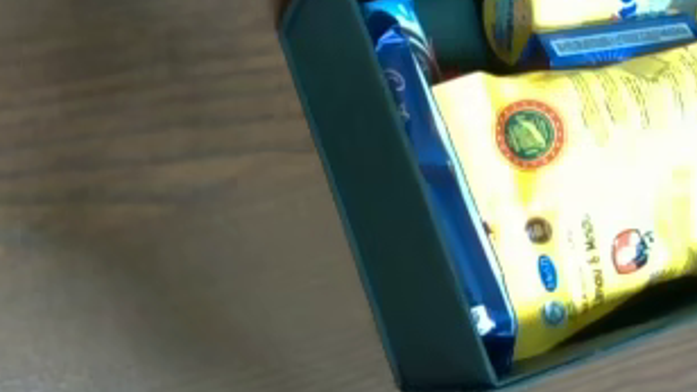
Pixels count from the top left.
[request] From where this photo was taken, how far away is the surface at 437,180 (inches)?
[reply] 11.5 inches
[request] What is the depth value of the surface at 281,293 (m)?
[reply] 0.329 metres
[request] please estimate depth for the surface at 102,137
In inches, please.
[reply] 12.6 inches
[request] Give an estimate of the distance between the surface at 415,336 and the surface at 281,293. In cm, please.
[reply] 6.3 centimetres
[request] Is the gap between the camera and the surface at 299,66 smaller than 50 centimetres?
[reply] yes
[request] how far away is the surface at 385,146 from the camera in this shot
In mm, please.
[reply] 289 millimetres
